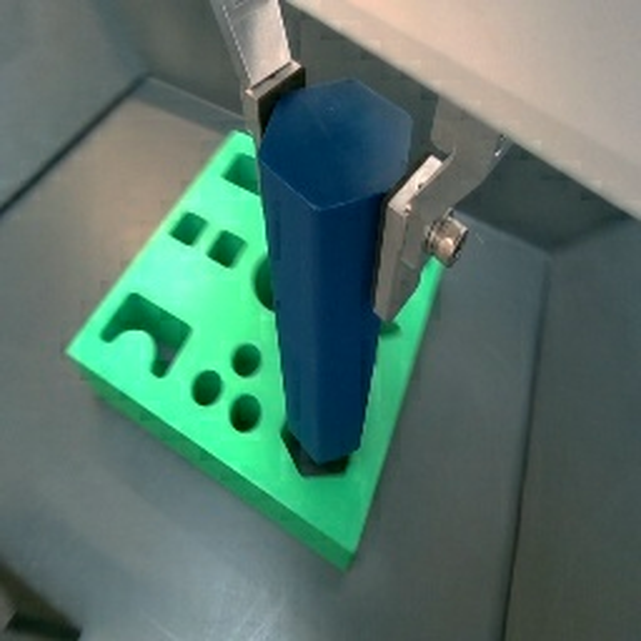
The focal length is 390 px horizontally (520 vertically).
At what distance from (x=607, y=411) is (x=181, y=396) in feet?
0.99

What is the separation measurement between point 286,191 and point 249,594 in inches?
8.97

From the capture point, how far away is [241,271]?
324 millimetres

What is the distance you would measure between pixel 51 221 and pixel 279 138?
0.39 m

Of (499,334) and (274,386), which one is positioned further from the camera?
(499,334)

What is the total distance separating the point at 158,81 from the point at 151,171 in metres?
0.14

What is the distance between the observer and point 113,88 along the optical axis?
19.87 inches

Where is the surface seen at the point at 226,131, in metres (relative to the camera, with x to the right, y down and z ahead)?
(-0.109, -0.177, 0.487)

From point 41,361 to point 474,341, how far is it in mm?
388

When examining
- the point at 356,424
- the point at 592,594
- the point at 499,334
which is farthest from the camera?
the point at 499,334

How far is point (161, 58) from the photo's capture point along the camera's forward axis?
510 mm

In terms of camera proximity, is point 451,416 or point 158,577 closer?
point 158,577

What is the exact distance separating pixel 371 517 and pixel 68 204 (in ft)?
1.29

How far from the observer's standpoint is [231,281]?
31.9cm

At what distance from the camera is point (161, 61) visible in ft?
1.68

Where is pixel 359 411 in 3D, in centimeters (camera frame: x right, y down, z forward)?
(2.3, 3.4, 19.6)

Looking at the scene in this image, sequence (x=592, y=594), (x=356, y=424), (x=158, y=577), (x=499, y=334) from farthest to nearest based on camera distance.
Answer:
(x=499, y=334) → (x=158, y=577) → (x=592, y=594) → (x=356, y=424)

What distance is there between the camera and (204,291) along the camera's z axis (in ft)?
1.03

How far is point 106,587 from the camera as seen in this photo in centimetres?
26.3

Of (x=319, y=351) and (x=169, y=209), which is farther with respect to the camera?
(x=169, y=209)

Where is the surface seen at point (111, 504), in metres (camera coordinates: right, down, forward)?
(-0.149, 0.102, 0.286)

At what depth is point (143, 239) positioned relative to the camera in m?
0.40

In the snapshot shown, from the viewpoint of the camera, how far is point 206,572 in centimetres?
27.0
